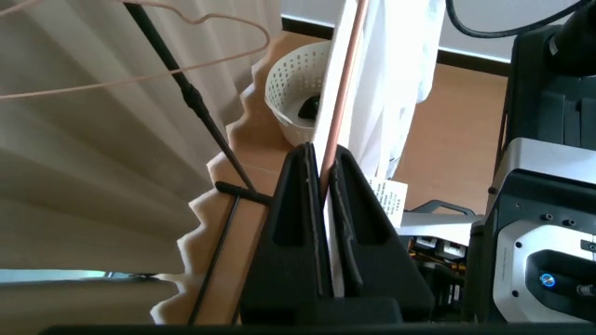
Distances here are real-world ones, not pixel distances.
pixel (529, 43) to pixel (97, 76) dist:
81.7 cm
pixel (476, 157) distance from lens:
137.2 cm
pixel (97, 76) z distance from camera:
64.5 cm
